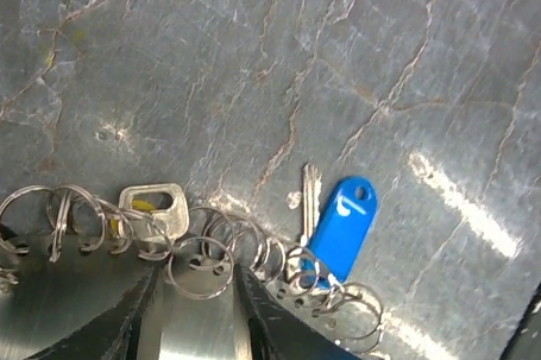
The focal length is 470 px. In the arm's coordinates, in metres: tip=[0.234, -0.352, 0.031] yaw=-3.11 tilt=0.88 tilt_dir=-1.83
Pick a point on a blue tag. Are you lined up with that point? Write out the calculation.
Blue tag: at (346, 219)
Spot straight below the gripper: (182, 270)
Gap right in the picture: about 0.071 m
Gap up in the picture: about 0.017 m
Picture right, in the arm's axes = (cos(yaw), sin(yaw)) = (cos(-3.11), sin(-3.11)) = (-1.000, -0.032)
Picture up, in the arm's axes = (-sin(yaw), cos(yaw)) = (0.032, -1.000)
Move = gap right * picture right + gap up * picture up = 0.071 * (-1.000, -0.032) + 0.017 * (0.032, -1.000) = (-0.070, -0.019) m
Goal = tip + move = (0.234, -0.352) + (-0.070, -0.019) = (0.164, -0.371) m
Length of the move = sqrt((-0.070)^2 + (-0.019)^2) = 0.073 m
Lined up (within 0.02 m)? 0.073 >= 0.02, so no
